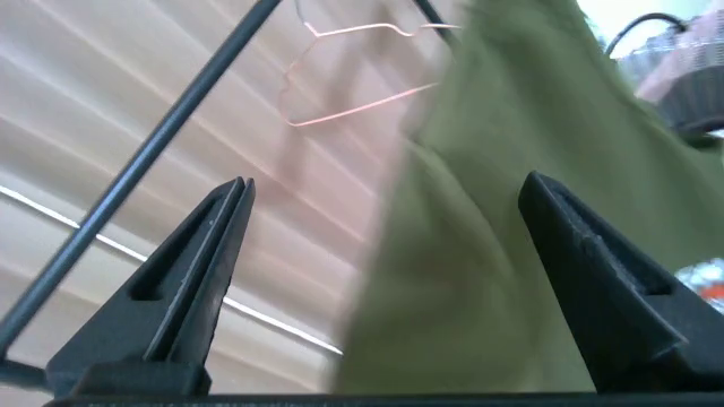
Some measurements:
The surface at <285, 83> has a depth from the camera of 0.795 meters.
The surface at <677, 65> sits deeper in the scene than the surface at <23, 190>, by 0.257 meters.
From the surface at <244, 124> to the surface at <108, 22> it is 0.278 meters.
